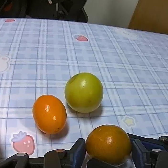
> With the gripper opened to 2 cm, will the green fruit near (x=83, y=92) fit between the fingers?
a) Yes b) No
b
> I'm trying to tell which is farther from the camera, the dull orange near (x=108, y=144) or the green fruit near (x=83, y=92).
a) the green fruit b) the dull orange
a
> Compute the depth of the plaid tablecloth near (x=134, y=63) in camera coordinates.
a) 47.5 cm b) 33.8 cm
b
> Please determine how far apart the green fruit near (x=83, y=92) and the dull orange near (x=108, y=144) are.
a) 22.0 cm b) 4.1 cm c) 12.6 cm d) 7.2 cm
d
